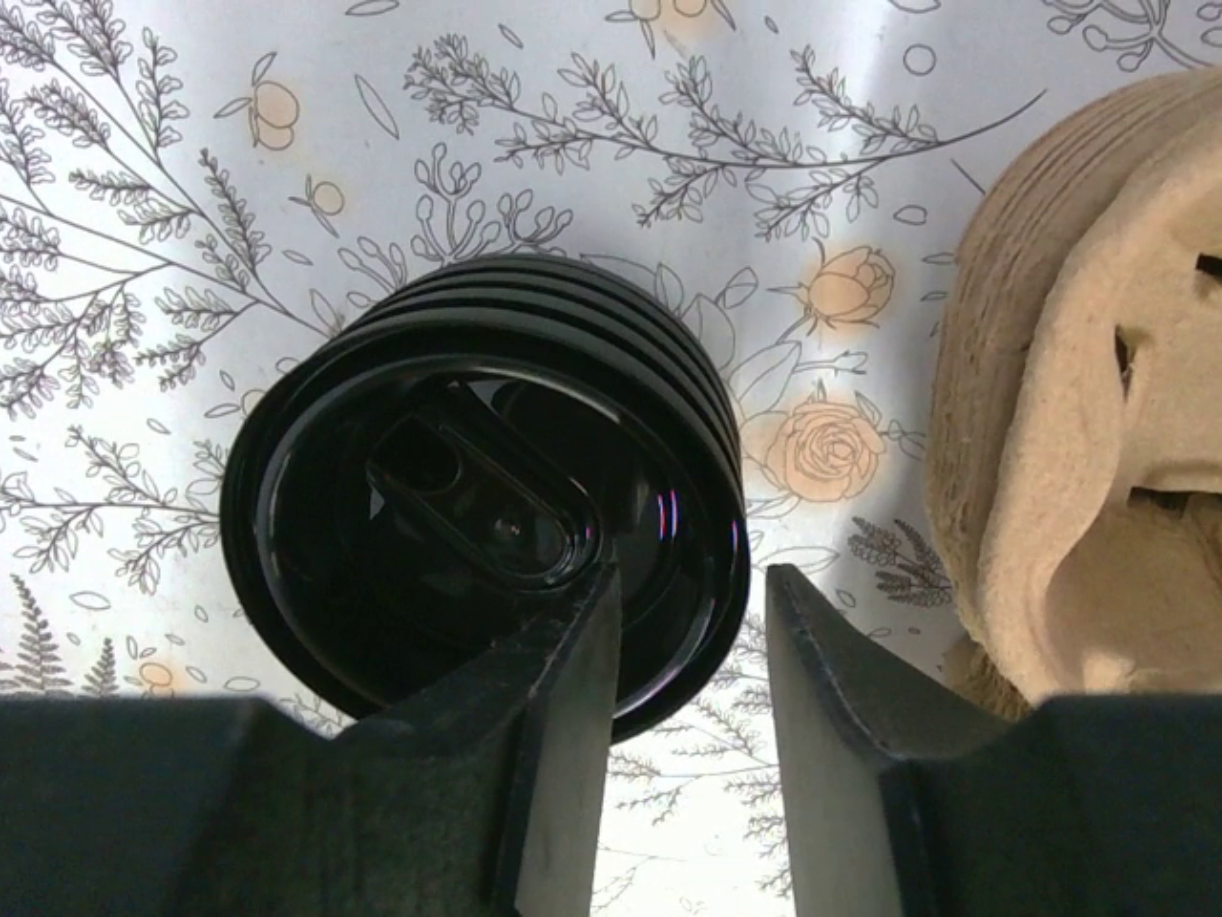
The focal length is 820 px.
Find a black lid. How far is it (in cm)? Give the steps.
Position in the image: (493, 444)
Endpoints: (228, 466), (742, 511)
Size in pixels = sqrt((742 - 228)^2 + (511 - 466)^2) = 516 px
Actual size: about 8.2 cm
Distance from the camera = focal length * actual size / size in pixels = 820 * 8.2 / 516 = 13.0 cm
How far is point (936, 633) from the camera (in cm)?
21.8
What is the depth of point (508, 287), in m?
0.139
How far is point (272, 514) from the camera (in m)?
0.132
